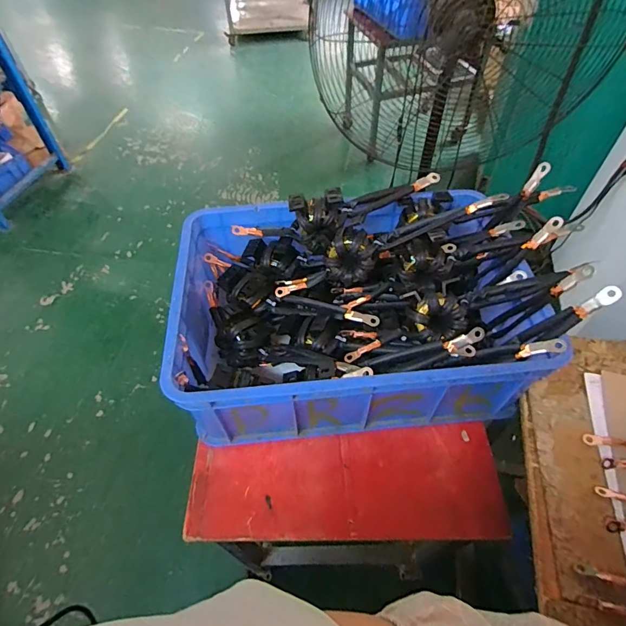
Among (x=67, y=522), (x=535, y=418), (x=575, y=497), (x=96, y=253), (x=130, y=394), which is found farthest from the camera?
(x=96, y=253)

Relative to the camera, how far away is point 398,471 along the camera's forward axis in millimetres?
675

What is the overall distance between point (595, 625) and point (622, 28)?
155.2 centimetres

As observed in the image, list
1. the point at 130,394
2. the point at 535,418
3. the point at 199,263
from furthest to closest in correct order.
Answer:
1. the point at 130,394
2. the point at 199,263
3. the point at 535,418

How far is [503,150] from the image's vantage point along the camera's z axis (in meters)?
1.605

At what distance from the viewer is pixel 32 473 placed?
1.346 meters

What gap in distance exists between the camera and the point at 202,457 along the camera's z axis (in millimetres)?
694

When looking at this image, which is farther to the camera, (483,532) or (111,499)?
(111,499)

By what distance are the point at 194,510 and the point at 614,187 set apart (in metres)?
1.490

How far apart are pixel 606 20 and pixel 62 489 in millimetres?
2246

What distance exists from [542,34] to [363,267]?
4.215 ft

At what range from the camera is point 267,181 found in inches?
88.54

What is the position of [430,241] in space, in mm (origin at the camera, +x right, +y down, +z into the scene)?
(204, -124, 695)

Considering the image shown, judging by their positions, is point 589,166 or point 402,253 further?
point 589,166

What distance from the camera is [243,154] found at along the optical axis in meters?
2.404

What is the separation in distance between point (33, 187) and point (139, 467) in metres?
1.778

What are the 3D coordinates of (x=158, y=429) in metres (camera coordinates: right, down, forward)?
(-0.541, 0.408, 1.408)

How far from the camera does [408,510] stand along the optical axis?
2.097ft

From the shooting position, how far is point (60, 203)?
2.201 m

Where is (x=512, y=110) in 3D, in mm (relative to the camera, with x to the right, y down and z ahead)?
(765, -779, 1542)

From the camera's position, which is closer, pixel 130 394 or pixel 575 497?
pixel 575 497

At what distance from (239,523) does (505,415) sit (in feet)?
1.619

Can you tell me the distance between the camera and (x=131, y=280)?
1.851m
